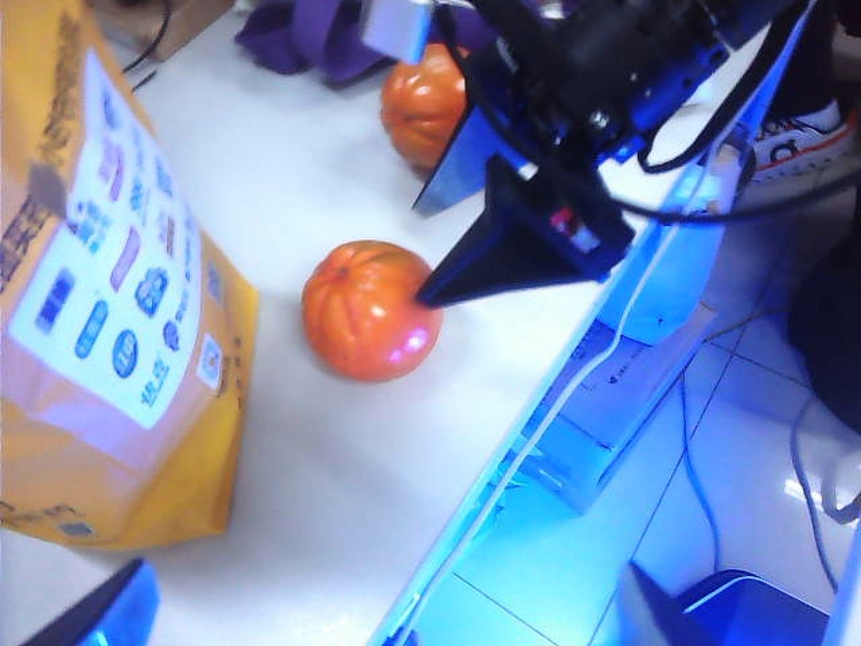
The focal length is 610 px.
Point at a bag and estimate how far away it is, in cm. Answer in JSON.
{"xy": [115, 298], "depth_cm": 20.6}
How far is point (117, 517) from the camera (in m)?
0.258
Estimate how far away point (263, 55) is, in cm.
49.8
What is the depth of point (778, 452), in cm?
104.8
